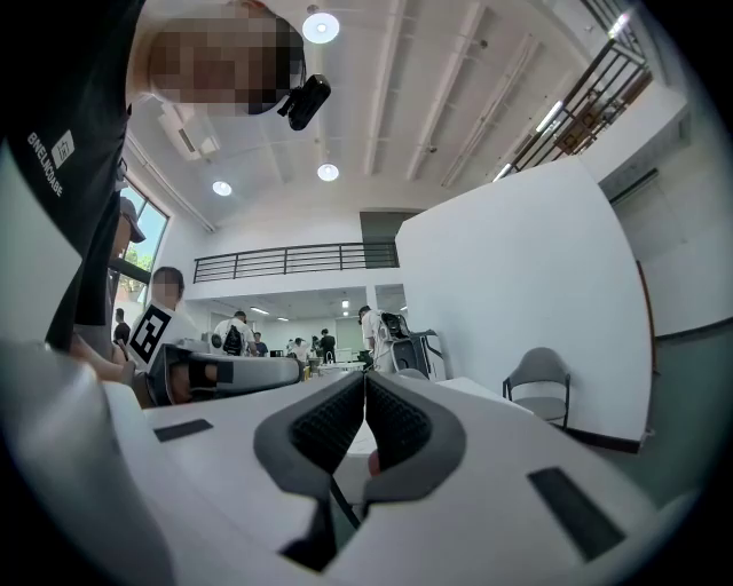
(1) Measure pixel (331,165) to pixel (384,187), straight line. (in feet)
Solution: 7 feet.
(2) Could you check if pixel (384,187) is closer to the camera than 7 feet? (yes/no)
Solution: No.
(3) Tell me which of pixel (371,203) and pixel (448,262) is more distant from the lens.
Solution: Pixel (371,203).
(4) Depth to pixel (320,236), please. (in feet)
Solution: 15 feet.
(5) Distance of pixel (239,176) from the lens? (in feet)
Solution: 13 feet.
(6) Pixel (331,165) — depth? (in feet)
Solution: 11 feet.
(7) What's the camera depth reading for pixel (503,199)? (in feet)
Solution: 4 feet.
